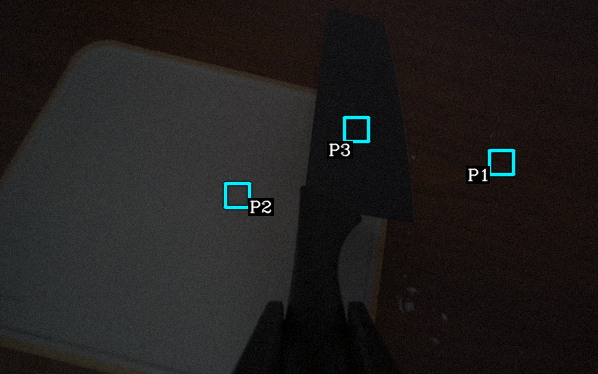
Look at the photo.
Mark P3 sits 16.2cm from the camera.
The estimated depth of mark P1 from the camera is 17.5cm.
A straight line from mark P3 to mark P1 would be 12.7cm long.
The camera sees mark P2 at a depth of 15.5cm.
